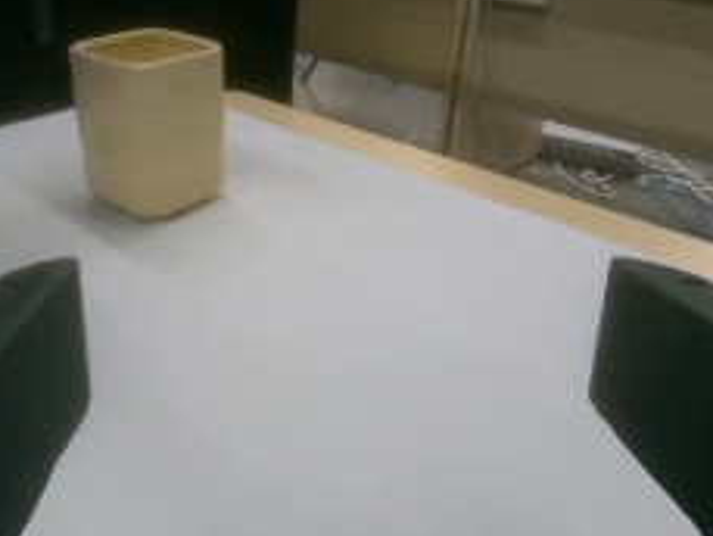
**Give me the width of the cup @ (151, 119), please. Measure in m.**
0.094 meters

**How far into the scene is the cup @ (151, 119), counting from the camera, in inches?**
16.4 inches

